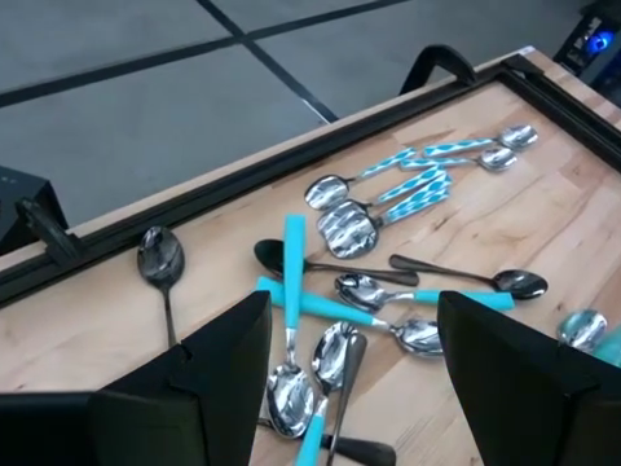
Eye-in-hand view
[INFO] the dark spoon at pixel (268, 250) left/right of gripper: left
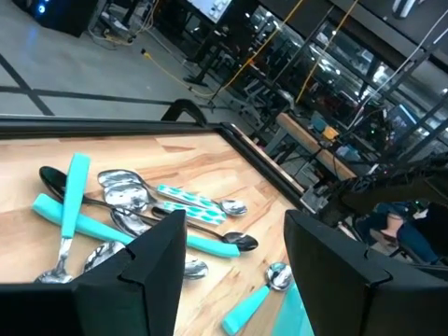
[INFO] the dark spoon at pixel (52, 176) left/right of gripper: left
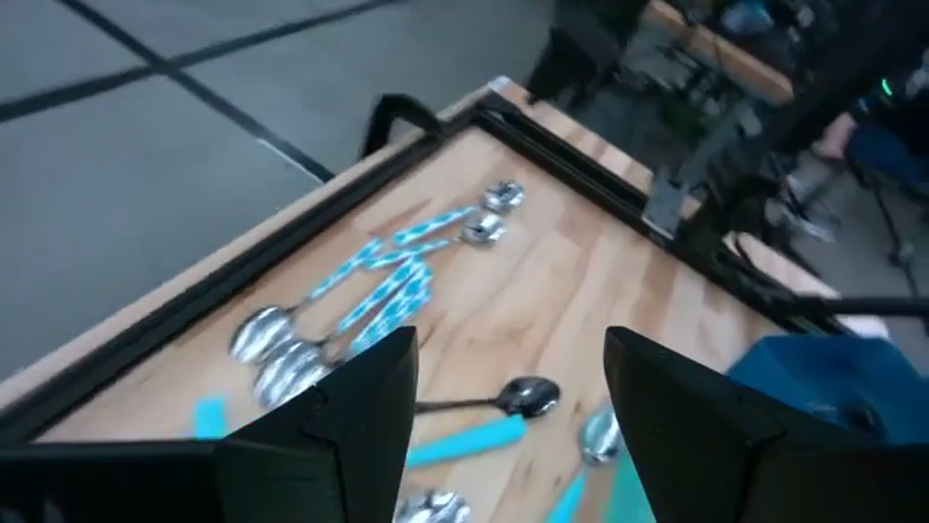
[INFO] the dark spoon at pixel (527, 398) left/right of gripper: right
